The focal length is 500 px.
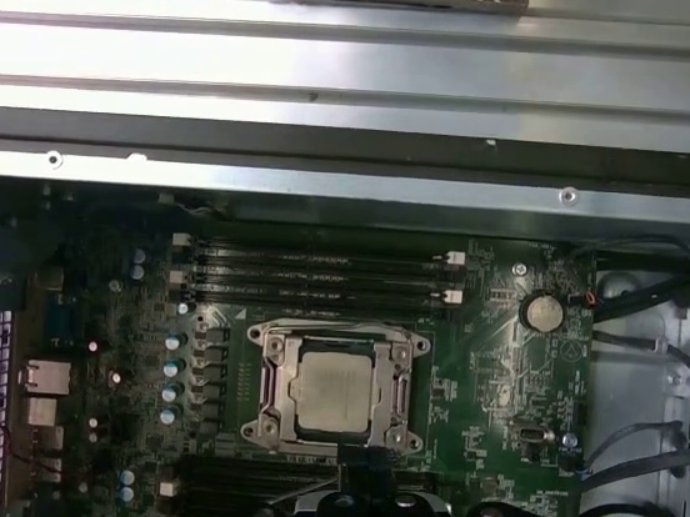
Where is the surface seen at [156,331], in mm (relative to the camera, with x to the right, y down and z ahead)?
(-109, 42, 282)

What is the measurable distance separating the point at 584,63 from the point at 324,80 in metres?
0.163

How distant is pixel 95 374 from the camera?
279 millimetres

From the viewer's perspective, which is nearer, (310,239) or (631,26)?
(310,239)

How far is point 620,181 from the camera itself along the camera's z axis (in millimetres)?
135

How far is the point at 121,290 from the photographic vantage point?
283 millimetres

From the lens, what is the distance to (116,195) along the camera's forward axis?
23.1cm

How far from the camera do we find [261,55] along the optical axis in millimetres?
315

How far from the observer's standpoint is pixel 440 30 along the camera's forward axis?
12.42 inches

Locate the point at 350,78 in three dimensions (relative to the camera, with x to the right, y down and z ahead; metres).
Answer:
(0.003, -0.113, 0.315)

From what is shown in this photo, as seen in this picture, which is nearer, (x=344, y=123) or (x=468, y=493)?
(x=468, y=493)

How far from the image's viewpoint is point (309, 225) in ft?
0.933

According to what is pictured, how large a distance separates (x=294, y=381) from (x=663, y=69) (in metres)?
0.297

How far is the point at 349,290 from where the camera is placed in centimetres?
28.2

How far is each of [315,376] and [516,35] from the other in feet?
0.800

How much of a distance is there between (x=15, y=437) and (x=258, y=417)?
125 millimetres

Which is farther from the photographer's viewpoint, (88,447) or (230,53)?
(230,53)

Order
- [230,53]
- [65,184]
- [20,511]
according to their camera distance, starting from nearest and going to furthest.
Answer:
[65,184] → [20,511] → [230,53]

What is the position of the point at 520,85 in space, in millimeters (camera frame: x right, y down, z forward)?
(110, -108, 315)

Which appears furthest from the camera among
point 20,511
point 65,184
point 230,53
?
point 230,53

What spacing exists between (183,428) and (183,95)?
20.5 centimetres

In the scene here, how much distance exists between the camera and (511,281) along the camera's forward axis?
0.285 meters

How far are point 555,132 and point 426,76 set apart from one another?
0.088 m
